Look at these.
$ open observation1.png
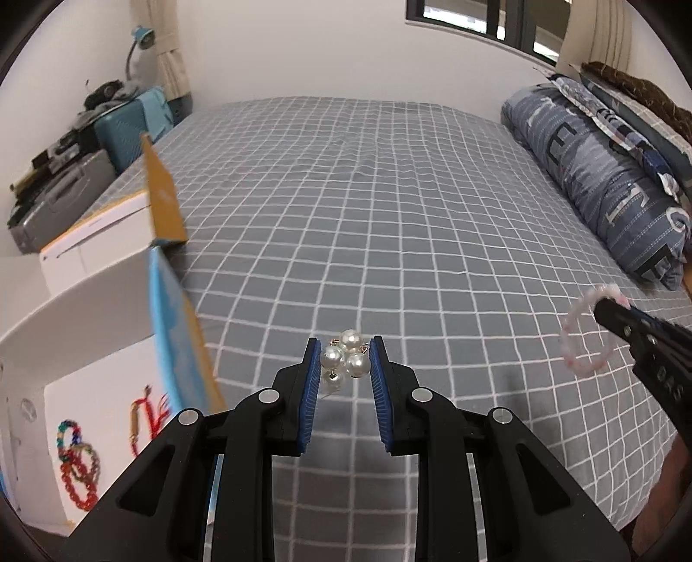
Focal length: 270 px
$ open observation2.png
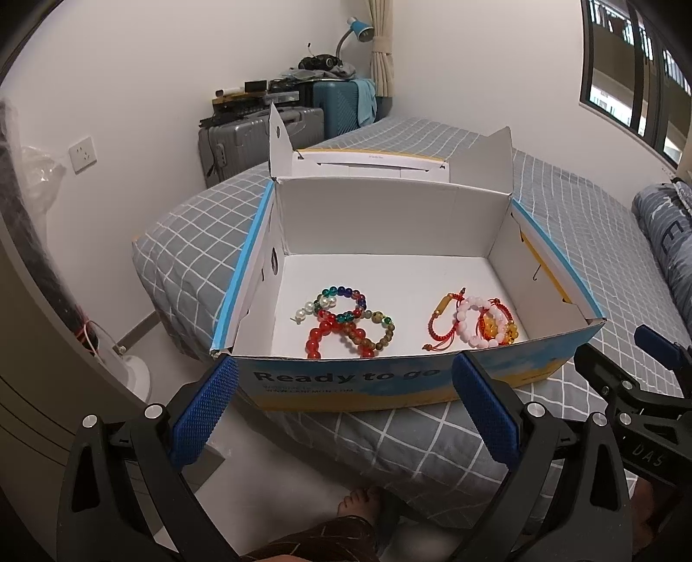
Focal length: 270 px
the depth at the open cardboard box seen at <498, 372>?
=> Approx. 184 millimeters.
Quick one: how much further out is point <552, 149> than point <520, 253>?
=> Approx. 539 millimeters.
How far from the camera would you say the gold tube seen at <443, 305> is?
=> Approx. 317 millimeters.
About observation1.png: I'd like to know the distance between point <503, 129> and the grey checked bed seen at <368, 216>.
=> Approx. 896 millimeters.
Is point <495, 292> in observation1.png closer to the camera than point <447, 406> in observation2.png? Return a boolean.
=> False
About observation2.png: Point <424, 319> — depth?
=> Approx. 304 millimeters.
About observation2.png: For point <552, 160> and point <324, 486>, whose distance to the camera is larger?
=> Point <552, 160>.
